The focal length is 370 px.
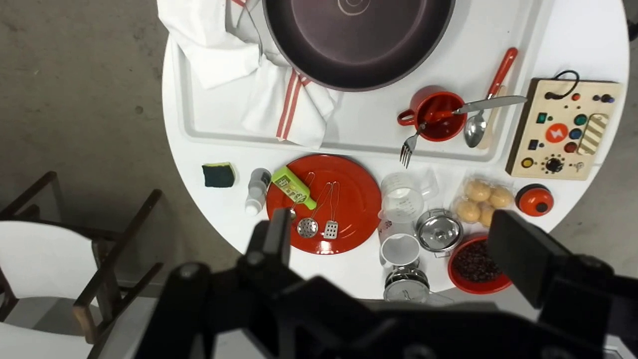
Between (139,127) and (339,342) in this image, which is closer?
(339,342)

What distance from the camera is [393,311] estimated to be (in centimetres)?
9.4

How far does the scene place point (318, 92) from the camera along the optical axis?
68.6 centimetres

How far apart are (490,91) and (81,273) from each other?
61.16 inches

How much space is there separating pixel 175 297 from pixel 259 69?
2.120ft

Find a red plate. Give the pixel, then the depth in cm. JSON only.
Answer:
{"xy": [359, 199], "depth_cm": 78.6}

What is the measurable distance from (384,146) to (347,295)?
0.678 metres

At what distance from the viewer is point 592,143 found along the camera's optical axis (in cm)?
68.7

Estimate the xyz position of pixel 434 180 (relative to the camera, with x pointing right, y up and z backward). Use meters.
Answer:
(0.242, 0.002, -0.767)

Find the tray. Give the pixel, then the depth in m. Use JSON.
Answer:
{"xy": [224, 130], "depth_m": 0.762}

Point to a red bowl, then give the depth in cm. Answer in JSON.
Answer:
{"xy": [478, 264], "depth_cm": 78.5}

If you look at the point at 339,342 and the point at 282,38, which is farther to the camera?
the point at 282,38

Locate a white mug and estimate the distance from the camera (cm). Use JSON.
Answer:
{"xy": [400, 250], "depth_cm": 73.3}

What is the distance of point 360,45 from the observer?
0.665 m

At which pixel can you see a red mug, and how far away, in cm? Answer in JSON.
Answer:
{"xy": [433, 114], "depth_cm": 65.8}

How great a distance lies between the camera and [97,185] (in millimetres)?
1723

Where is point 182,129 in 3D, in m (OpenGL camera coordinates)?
(-0.281, 0.105, -0.750)

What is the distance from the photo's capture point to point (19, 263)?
56.08 inches

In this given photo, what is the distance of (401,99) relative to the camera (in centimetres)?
70.5

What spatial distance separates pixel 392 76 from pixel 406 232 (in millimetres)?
299

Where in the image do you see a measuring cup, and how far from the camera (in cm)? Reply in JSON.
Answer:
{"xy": [402, 197], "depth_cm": 74.7}

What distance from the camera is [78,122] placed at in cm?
158.2

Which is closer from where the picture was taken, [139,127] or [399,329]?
[399,329]
